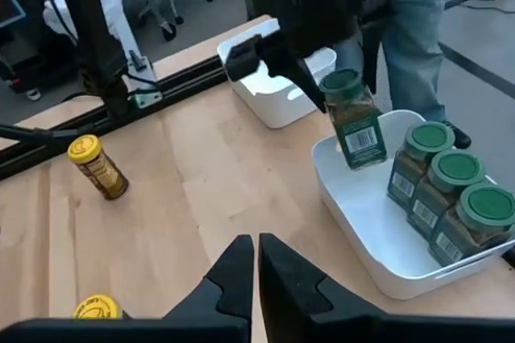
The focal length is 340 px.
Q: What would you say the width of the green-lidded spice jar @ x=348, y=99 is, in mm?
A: About 44 millimeters.
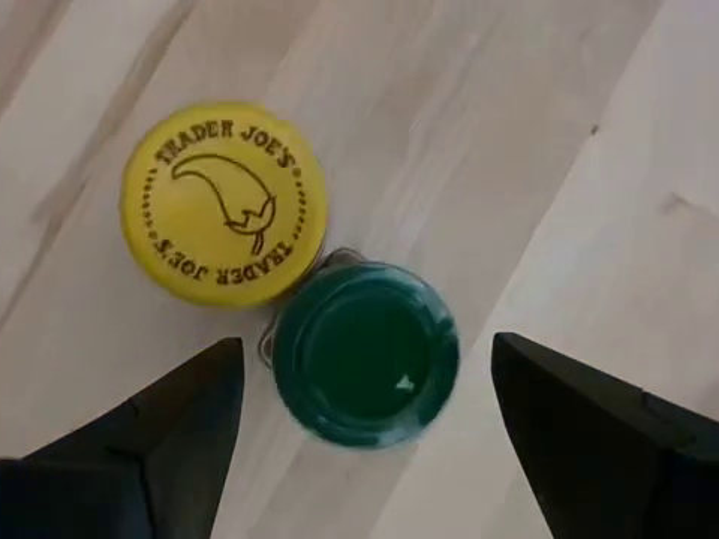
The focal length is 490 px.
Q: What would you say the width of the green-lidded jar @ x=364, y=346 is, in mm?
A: About 44 millimeters.
